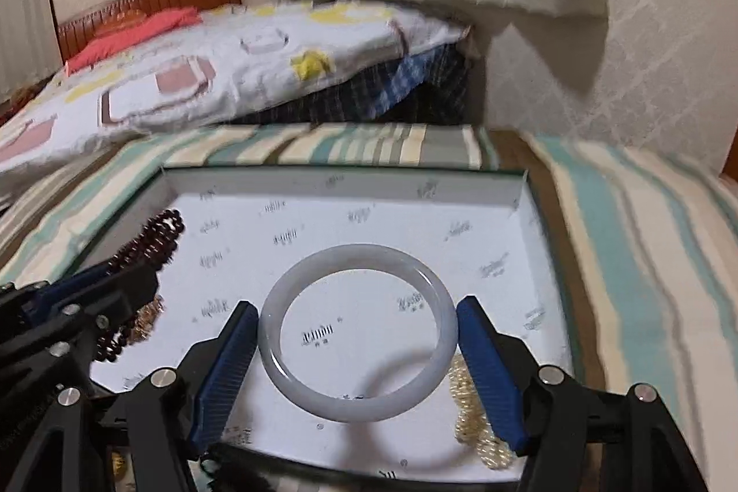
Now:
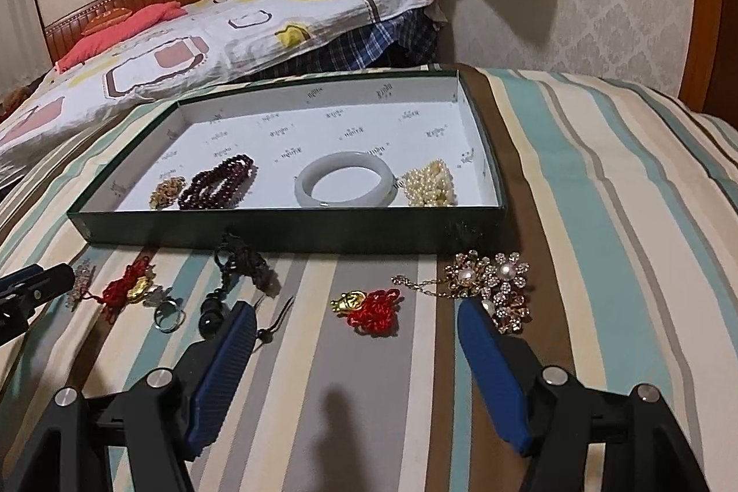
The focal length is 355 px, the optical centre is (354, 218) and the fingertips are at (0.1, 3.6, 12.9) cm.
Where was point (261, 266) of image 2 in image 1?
[259, 481]
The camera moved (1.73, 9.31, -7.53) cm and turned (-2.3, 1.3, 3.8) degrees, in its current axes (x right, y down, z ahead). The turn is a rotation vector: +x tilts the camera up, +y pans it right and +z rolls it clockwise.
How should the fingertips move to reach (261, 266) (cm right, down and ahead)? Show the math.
Same point in image 1: (259, 481)
Lens distortion: too large to triangulate
Depth ≈ 19.3 cm
Right of the camera ≈ -5.3 cm
Down from the camera ≈ 2.7 cm
Offset = (right, down, depth) - fingertips = (-5.3, 2.7, 19.3) - (0.1, 3.6, 12.9) = (-5.4, -0.9, 6.4) cm
Between the fingers? no
